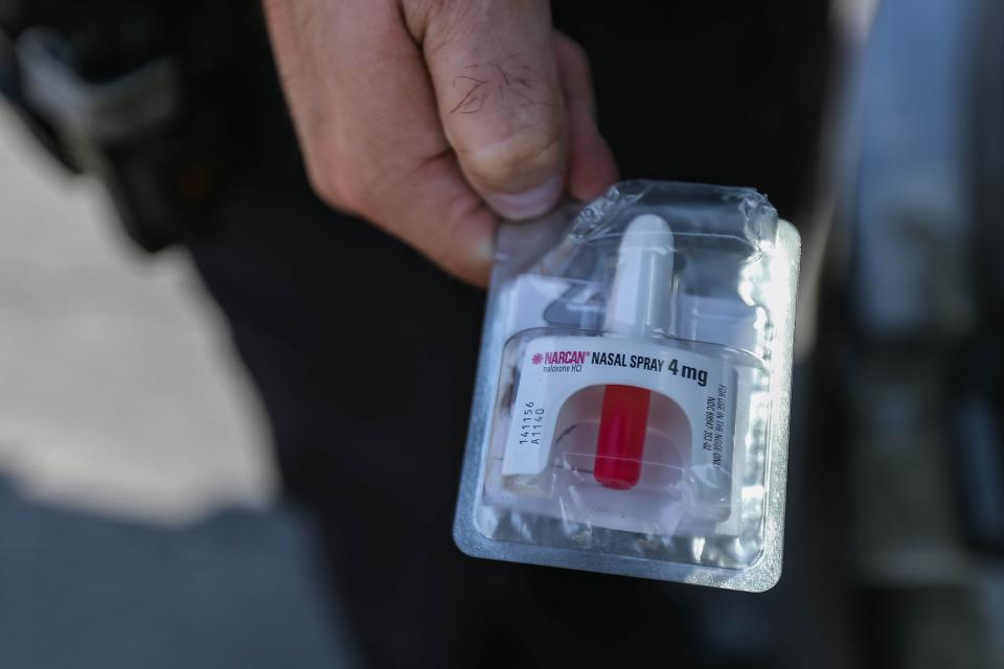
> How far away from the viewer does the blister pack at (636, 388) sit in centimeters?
33.8 cm
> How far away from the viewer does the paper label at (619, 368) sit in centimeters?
33.7 cm
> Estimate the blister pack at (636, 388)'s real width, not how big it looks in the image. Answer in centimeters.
7.0 cm
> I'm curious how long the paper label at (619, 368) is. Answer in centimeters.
4.7 cm
